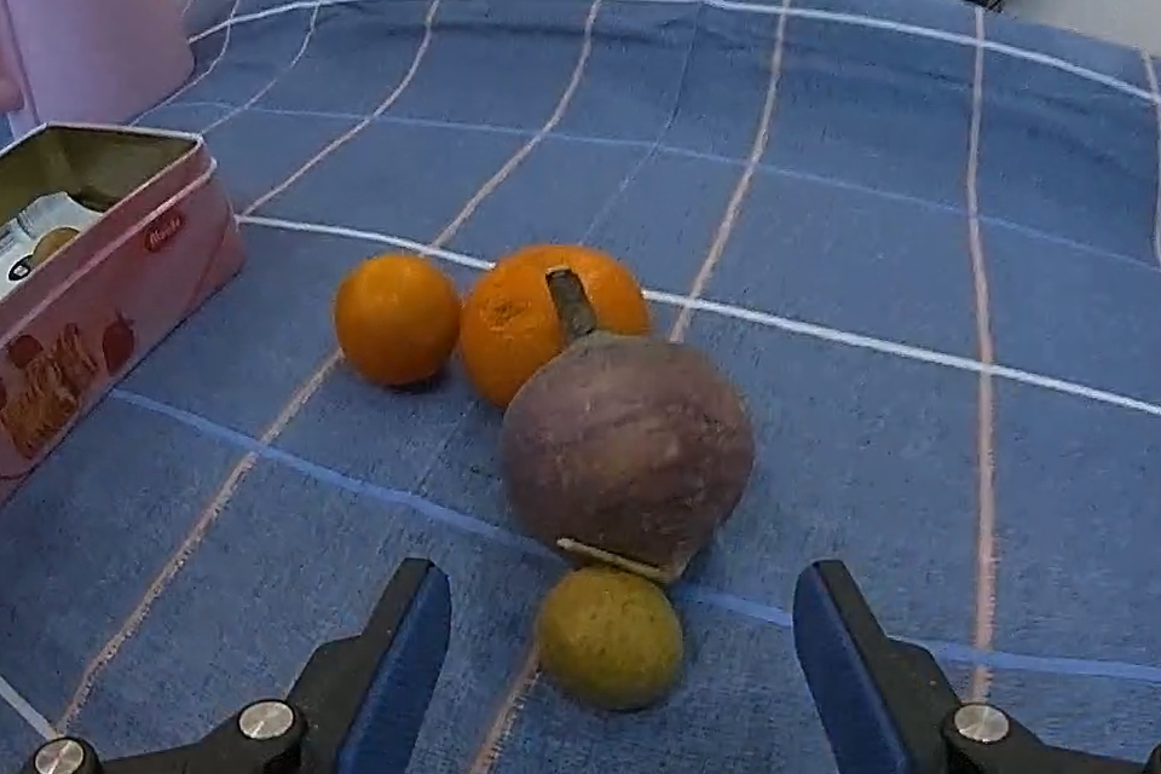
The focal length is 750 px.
Moving straight from the camera at a steady speed, which of the tall pink kettle or the small yellow-green fruit at pixel 605,633 would be reached sooner? the small yellow-green fruit
Which of the small yellow-green fruit at pixel 605,633 or the tall pink kettle leaves more empty space between itself and the bottom of the image? the tall pink kettle
At a constant speed, which of the small yellow-green fruit at pixel 605,633 or the tall pink kettle would the camera reach later if heading straight for it? the tall pink kettle
To reach the small yellow-green fruit at pixel 605,633 starting at the tall pink kettle, which would be the wrong way to move in the image, left or right? left
To tow the tall pink kettle over to the small yellow-green fruit at pixel 605,633, which way should the robot drag it, left or right? right
